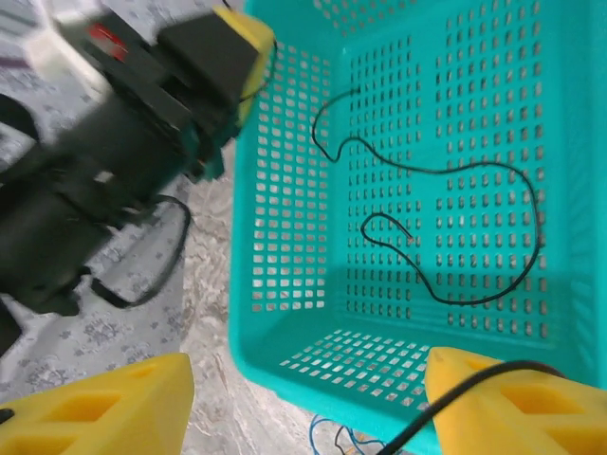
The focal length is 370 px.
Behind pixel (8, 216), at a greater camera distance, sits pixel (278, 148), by 0.18 metres.
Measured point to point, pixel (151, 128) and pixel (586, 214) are 0.21 metres apart.
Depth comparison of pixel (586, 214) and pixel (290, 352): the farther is pixel (290, 352).
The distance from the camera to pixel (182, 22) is 0.20 metres.
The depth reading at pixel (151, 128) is 0.19 metres.
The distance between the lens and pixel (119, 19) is 0.17 metres.
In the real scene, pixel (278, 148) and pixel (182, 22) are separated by 0.15 metres, point to point.
